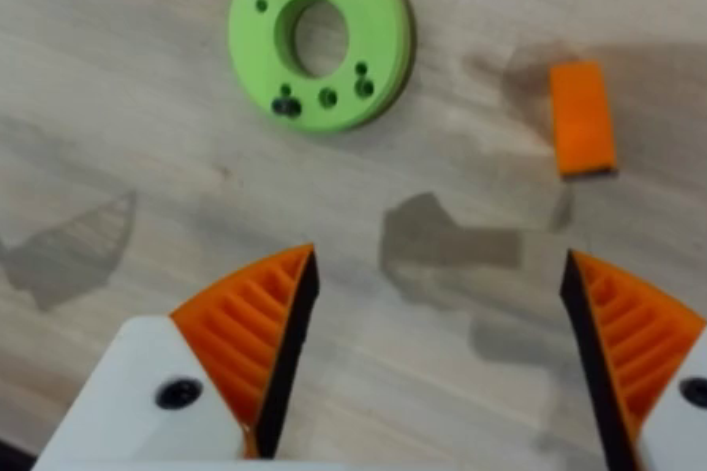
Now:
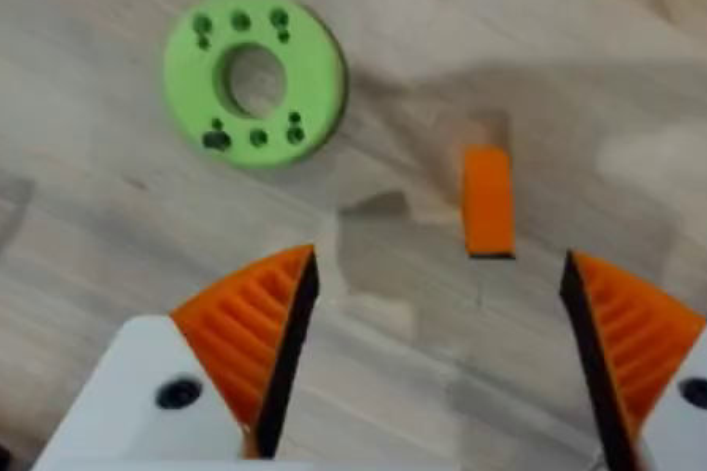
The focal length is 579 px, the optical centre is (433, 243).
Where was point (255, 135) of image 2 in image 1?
[324, 95]
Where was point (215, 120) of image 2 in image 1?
[284, 86]
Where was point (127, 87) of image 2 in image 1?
[201, 72]
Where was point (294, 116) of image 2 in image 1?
[361, 67]
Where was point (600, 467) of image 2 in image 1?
out of view
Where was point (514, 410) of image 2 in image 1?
hidden
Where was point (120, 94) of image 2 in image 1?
[196, 80]
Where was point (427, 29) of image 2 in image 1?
out of view
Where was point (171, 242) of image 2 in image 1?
[262, 226]
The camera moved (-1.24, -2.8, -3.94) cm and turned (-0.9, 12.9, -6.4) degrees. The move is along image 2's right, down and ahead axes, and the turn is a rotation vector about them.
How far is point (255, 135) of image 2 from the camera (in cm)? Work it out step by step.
Match in image 1: (324, 95)
Lens distortion: small
With the camera's turn undone = (324, 95) rotated by (0.9, -12.9, 6.4) degrees = (200, 55)
Disparity in y = 55 − 135 = -80 px
Pixels from centre = 55 − 243 = -188 px
Depth = (focal length × move down − pixels from centre × move ahead) ÷ disparity = (579 × (-2.8) − (-188) × (-3.94)) ÷ (-80) = (-1621.2 − 740.72) ÷ (-80) = -2361.92 ÷ (-80) = 29.5 cm
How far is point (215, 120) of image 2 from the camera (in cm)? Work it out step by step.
Match in image 1: (284, 86)
Lens distortion: small
With the camera's turn undone = (284, 86) rotated by (0.9, -12.9, 6.4) degrees = (155, 37)
Disparity in y = 37 − 120 = -83 px
Pixels from centre = 37 − 243 = -206 px
Depth = (focal length × move down − pixels from centre × move ahead) ÷ disparity = (579 × (-2.8) − (-206) × (-3.94)) ÷ (-83) = (-1621.2 − 811.64) ÷ (-83) = -2432.84 ÷ (-83) = 29.3 cm
